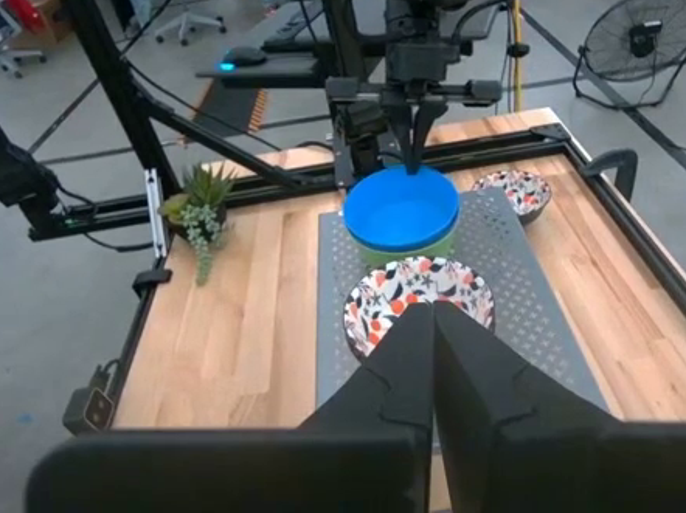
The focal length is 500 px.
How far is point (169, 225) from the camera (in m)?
0.866
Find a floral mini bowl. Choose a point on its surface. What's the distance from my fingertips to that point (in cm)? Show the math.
Where the fingertips would meet: pixel (434, 323), depth ≈ 10.9 cm
Floral mini bowl: pixel (416, 279), depth ≈ 43.4 cm
Ahead = object depth - fingertip depth = 43.4 - 10.9 = 32.5 cm
Right of the fingertips ≈ 1.7 cm
Down from the fingertips ≈ 1.8 cm
Total distance = √(ahead² + right² + down²) = √(32.5² + 1.7² + 1.8²) = 32.6 cm
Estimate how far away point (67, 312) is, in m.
2.072
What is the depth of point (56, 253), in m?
2.406
